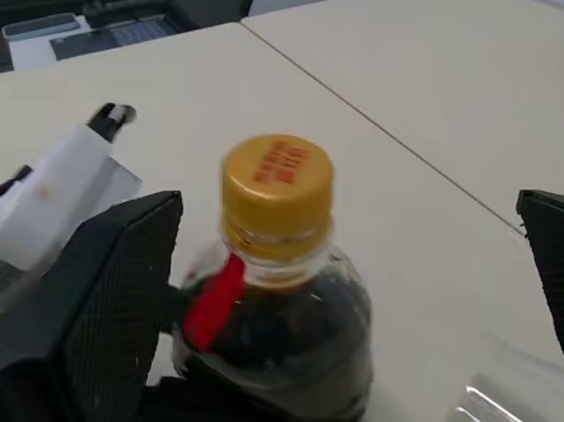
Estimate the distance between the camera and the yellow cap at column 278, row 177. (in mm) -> 125 mm
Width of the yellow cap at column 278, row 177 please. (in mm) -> 28 mm
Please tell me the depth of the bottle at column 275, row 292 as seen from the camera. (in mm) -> 143 mm
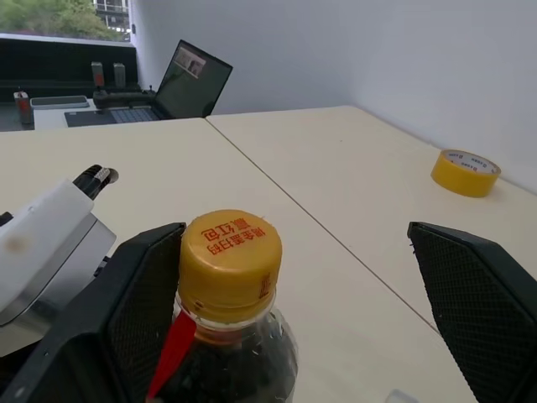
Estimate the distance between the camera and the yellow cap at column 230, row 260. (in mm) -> 82 mm
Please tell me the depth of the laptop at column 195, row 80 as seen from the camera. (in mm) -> 915 mm
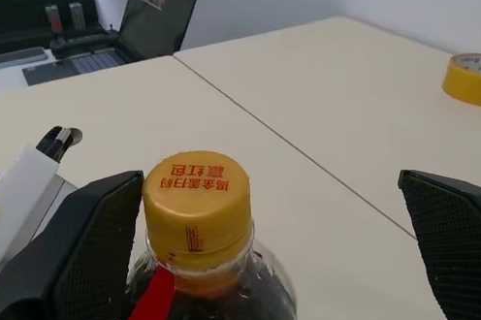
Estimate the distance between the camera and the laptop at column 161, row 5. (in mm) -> 932 mm
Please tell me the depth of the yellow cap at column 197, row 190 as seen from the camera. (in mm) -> 93 mm
